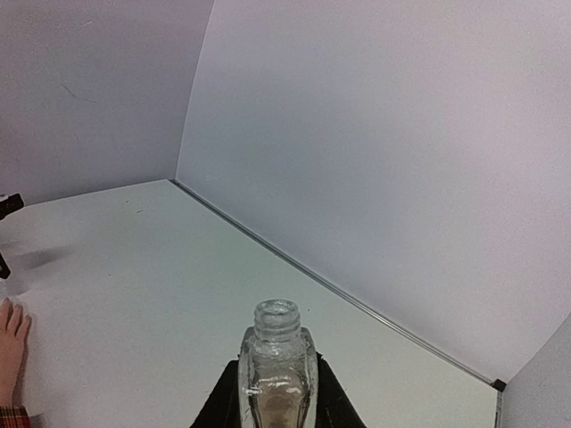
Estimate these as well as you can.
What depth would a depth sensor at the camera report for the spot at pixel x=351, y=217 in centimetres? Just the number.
67.4
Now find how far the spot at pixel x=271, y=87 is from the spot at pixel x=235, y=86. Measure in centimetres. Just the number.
12.6
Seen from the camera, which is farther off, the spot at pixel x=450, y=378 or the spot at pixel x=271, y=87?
spot at pixel x=271, y=87
